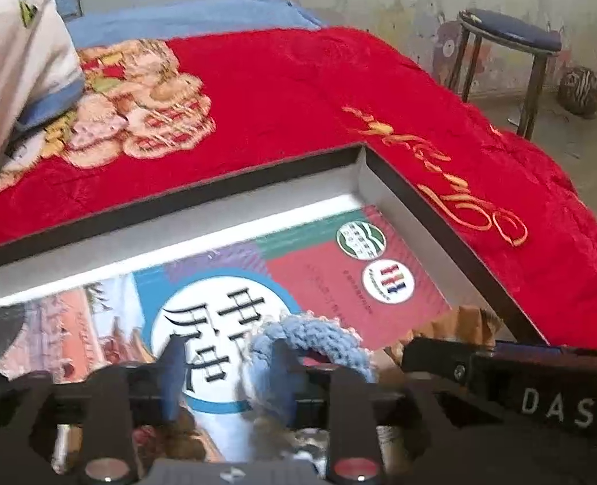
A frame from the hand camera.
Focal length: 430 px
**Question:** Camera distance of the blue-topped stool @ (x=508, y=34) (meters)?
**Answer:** ~0.869 m

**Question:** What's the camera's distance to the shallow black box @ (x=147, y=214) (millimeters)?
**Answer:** ~231 mm

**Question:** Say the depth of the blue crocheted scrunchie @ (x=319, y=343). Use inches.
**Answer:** ~6.3 in

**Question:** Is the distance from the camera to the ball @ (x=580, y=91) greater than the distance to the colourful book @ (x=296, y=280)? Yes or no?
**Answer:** yes

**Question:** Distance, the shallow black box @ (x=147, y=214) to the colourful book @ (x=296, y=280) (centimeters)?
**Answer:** ~9.2 cm

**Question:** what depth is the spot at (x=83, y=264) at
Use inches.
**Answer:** ~8.7 in

